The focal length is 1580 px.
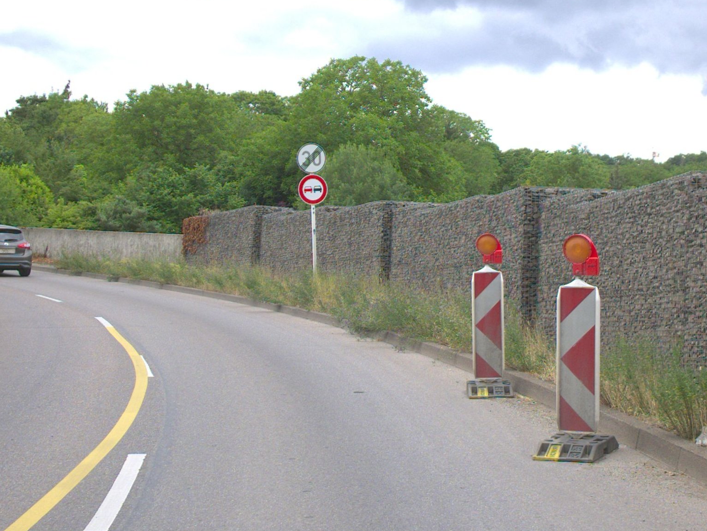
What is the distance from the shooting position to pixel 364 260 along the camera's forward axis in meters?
28.6

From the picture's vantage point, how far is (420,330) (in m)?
21.0

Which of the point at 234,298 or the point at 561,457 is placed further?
the point at 234,298

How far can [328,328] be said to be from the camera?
25769 mm

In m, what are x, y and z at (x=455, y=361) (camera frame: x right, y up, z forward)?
(1.22, -1.13, 18.83)

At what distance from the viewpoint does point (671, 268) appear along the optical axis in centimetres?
1444

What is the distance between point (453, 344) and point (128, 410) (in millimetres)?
6721

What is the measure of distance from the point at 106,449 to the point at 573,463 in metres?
3.40

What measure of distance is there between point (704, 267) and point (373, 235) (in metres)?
17.7

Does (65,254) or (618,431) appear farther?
(65,254)

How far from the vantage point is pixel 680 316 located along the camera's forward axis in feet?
46.4

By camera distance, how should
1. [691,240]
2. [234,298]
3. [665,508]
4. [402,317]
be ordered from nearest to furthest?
[665,508]
[691,240]
[402,317]
[234,298]

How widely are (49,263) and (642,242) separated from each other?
3287 centimetres

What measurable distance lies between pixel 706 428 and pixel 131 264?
35.5 metres

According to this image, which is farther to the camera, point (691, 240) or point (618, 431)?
point (691, 240)

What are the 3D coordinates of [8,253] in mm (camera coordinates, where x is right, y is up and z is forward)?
(-9941, 346, 45617)

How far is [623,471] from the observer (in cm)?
1059

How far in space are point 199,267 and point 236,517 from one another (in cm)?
3159

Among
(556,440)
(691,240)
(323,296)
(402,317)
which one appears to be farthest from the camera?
(323,296)

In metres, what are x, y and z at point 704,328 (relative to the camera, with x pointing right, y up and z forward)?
(2.97, -0.53, 13.36)

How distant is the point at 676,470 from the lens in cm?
1054

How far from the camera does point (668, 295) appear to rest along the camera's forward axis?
1431 cm

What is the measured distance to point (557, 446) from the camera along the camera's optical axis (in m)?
11.0
